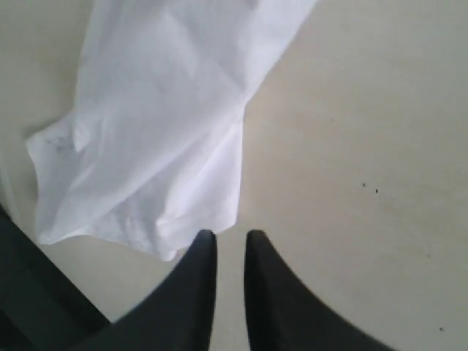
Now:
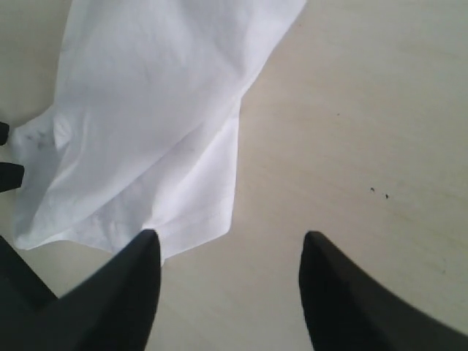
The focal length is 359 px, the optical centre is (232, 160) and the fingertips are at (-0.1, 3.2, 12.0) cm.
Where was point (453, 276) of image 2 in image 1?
[436, 259]
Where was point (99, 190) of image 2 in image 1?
[116, 189]
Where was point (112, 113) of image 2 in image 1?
[128, 121]
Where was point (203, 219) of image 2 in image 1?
[210, 214]
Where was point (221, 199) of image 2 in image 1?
[227, 197]
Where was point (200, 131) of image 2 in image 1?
[207, 137]
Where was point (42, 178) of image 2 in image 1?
[62, 179]
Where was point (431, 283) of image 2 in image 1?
[417, 266]
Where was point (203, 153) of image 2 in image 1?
[211, 155]
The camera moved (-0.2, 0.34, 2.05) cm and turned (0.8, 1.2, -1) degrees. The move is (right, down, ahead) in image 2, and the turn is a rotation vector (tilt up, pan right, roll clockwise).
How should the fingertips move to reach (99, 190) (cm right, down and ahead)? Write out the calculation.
Same point in image 1: (116, 189)
Lens distortion: small
Corrected for the turn = (116, 189) rotated by (-0.8, -1.2, 1) degrees = (107, 192)
Parallax in x = 107 - 99 = 8 px, too small to triangulate
Depth: about 24.2 cm
Right of the camera = (x - centre x) * depth / focal length = (99 - 232) * 24.2 / 359 = -9.0 cm
Down from the camera = (y - centre y) * depth / focal length = (190 - 160) * 24.2 / 359 = 2.0 cm
From the fingertips = (right, down, depth) - fingertips = (-9.0, 2.0, 24.2) - (-0.1, 3.2, 12.0) = (-8.9, -1.2, 12.2) cm
Between the fingers? no
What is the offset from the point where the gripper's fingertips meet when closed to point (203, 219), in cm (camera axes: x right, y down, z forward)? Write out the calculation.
Same point in image 1: (210, 214)
Lens distortion: small
Corrected for the turn = (210, 214) rotated by (-0.8, -1.2, 1) degrees = (201, 219)
Parallax in x = 201 - 203 = -2 px, too small to triangulate
Depth: about 22.2 cm
Right of the camera = (x - centre x) * depth / focal length = (203 - 232) * 22.2 / 359 = -1.8 cm
Down from the camera = (y - centre y) * depth / focal length = (219 - 160) * 22.2 / 359 = 3.6 cm
From the fingertips = (right, down, depth) - fingertips = (-1.8, 3.6, 22.2) - (-0.1, 3.2, 12.0) = (-1.7, 0.4, 10.2) cm
Between the fingers? no
